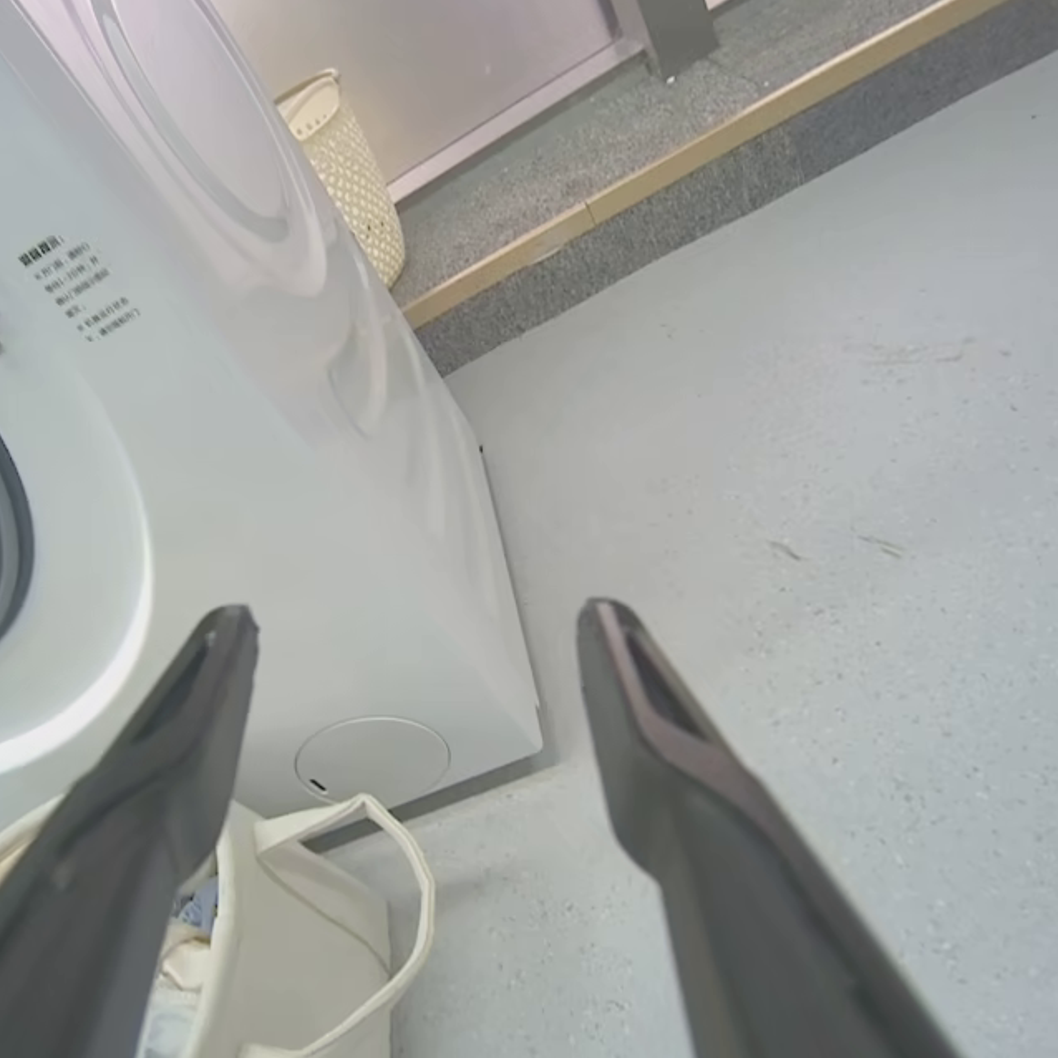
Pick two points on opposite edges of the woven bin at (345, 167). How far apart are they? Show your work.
True size ≈ 24.4 cm
Opposite edges: (303, 82), (399, 274)
Size in the image = √((399 − 303)² + (274 − 82)²) = 215 px
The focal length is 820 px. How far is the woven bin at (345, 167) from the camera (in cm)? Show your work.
Distance from the camera = focal length × true size ÷ size in the image = 820 × 24.4 ÷ 215 = 93.1 cm
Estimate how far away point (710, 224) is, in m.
0.97
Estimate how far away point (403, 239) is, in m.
1.15
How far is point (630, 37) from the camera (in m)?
1.12
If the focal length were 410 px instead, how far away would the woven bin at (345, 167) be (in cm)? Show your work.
Distance from the camera = focal length × true size ÷ size in the image = 410 × 24.4 ÷ 215 = 46.5 cm
